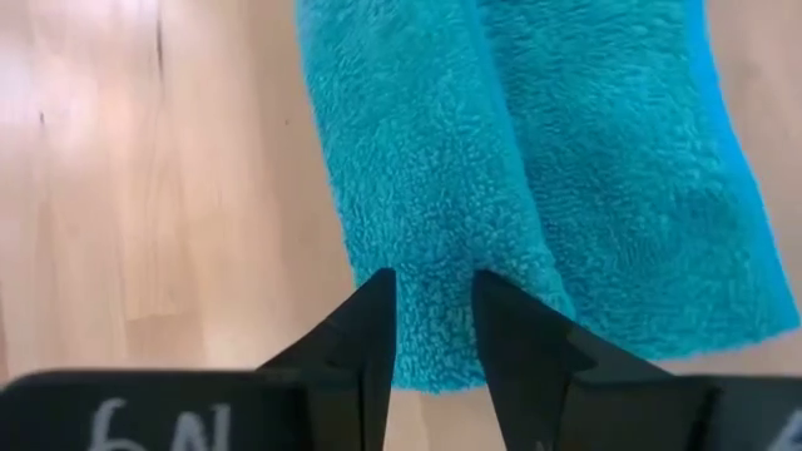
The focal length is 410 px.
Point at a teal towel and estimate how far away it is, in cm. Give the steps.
Location: (535, 162)
Edge pixels: (336, 201), (736, 142)
Size in the image = sqrt((736 - 336)^2 + (201 - 142)^2) = 404 px
Actual size ≈ 11.2 cm
Depth = focal length * actual size / size in the image = 410 * 11.2 / 404 = 11.4 cm
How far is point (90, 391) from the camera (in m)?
0.035
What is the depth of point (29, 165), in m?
0.212
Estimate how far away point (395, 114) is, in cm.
12.5
